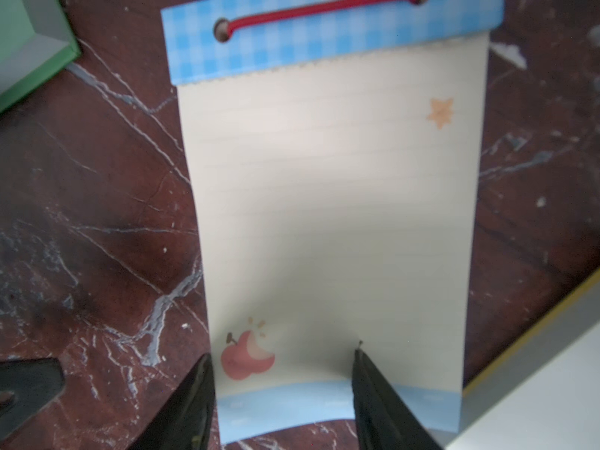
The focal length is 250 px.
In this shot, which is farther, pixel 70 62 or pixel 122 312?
pixel 122 312

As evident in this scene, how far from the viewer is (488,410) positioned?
0.332ft

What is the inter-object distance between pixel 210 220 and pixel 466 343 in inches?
4.37

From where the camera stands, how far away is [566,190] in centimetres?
9.2

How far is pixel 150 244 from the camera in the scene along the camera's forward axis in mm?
111

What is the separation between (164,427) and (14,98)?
5.43 inches

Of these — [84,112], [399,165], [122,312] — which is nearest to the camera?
[399,165]

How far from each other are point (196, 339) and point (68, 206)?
8.5 cm

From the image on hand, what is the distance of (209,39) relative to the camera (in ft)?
0.238

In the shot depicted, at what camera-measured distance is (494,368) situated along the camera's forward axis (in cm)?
10.6

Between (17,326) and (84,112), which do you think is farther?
(17,326)

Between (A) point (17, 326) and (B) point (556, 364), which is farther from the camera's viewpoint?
(A) point (17, 326)

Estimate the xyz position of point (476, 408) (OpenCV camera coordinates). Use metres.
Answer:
(0.068, 0.066, 0.105)

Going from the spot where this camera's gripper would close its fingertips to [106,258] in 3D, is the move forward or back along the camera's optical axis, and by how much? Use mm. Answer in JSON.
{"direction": "forward", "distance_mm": 20}

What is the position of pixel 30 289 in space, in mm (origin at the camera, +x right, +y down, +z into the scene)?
(-144, 32, 124)

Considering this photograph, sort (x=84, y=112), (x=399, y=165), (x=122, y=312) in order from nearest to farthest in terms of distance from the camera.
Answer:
(x=399, y=165) < (x=84, y=112) < (x=122, y=312)

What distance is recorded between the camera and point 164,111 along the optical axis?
9.8 cm

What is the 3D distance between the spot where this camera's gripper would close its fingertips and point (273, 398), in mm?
20

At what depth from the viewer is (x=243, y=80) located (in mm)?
77

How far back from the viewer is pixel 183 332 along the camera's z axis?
4.73 inches

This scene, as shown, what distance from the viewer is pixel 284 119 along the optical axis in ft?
0.258

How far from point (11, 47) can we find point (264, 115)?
97 millimetres

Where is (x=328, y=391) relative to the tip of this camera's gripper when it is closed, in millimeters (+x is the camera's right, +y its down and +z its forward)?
(17, 11, 4)

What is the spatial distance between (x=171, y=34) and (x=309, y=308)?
0.312 feet

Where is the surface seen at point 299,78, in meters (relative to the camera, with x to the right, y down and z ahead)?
(0.000, -0.041, 0.075)

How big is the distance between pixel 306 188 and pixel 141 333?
111 millimetres

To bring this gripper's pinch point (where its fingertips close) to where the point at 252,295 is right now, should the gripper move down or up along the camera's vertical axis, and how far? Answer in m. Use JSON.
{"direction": "up", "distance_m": 0.024}
